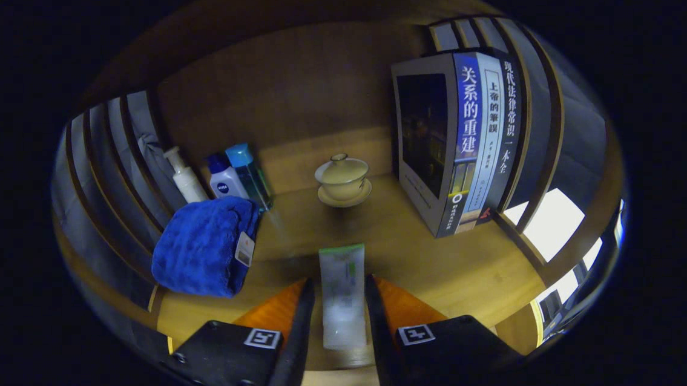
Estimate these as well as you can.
### What depth does the camera see the countertop near (406,244) at?
24.4 cm

### If I'm looking through this camera, how far away is the point at (428,183)?
24.1 cm

### does the camera sit more than 40 cm from the point at (374,260)
nope

### farther from camera: the point at (466,290) or the point at (328,158)?
the point at (328,158)

### depth check: the point at (399,187) vs the point at (401,126), which is farther
the point at (399,187)

### Tell me the distance between the camera and the point at (456,187).
18.9 cm

